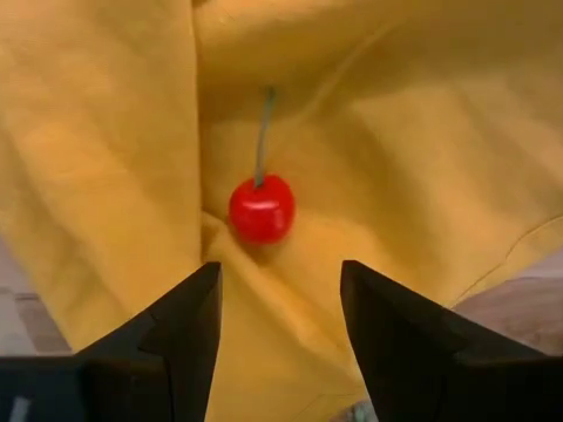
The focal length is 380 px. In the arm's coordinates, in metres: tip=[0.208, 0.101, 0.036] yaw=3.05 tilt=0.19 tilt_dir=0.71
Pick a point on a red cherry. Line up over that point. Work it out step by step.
Red cherry: at (262, 205)
Where the gripper would land: (291, 222)
Error right in the picture ≈ -0.011 m
Error up in the picture ≈ 0.006 m
Picture right, in the arm's axes = (cos(yaw), sin(yaw)) = (cos(3.05), sin(3.05)) = (-0.996, 0.091)
Picture up, in the arm's axes = (-sin(yaw), cos(yaw)) = (-0.091, -0.996)
Move = error right × picture right + error up × picture up = -0.011 × (-0.996, 0.091) + 0.006 × (-0.091, -0.996) = (0.010, -0.007) m
Goal = tip + move = (0.208, 0.101) + (0.010, -0.007) = (0.218, 0.094) m
Distance to move = √(0.010² + (-0.007)²) = 0.012 m
Lined up already (within 0.02 m)? 0.012 < 0.02, so yes
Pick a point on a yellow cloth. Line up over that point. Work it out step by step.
Yellow cloth: at (87, 97)
Where the gripper would land: (291, 222)
Error right in the picture ≈ -0.065 m
Error up in the picture ≈ 0.043 m
Picture right, in the arm's axes = (cos(yaw), sin(yaw)) = (cos(3.05), sin(3.05)) = (-0.996, 0.091)
Picture up, in the arm's axes = (-sin(yaw), cos(yaw)) = (-0.091, -0.996)
Move = error right × picture right + error up × picture up = -0.065 × (-0.996, 0.091) + 0.043 × (-0.091, -0.996) = (0.061, -0.049) m
Goal = tip + move = (0.208, 0.101) + (0.061, -0.049) = (0.269, 0.052) m
Distance to move = √(0.061² + (-0.049)²) = 0.078 m
Lined up already (within 0.02 m)? 0.078 ≥ 0.02, so no
